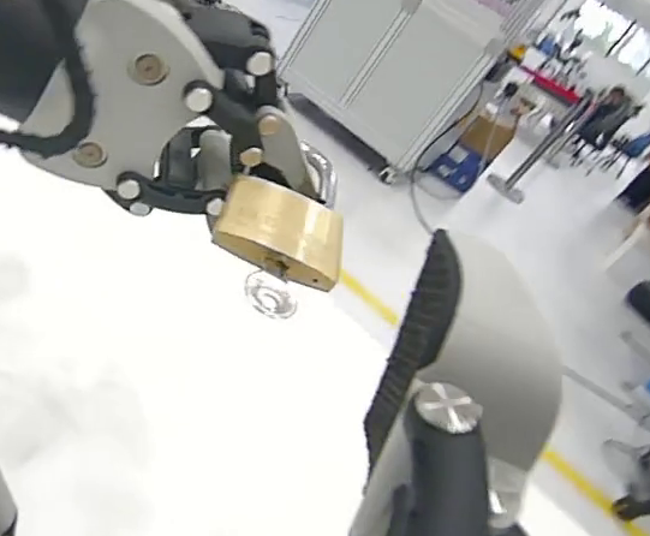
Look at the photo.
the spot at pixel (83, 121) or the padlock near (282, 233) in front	The spot at pixel (83, 121).
